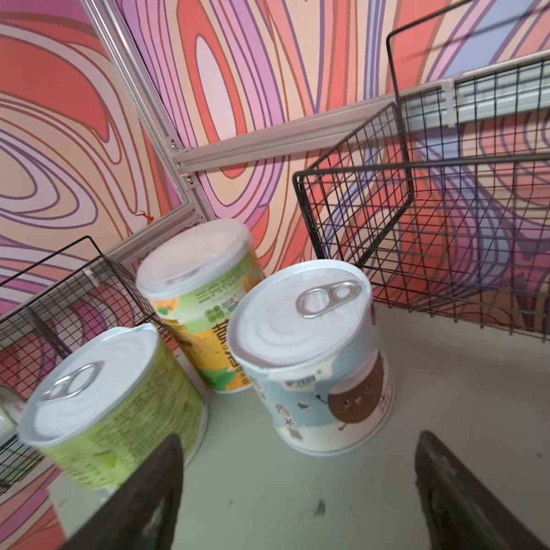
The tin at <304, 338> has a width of six centimetres.
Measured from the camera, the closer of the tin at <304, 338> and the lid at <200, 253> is the tin.
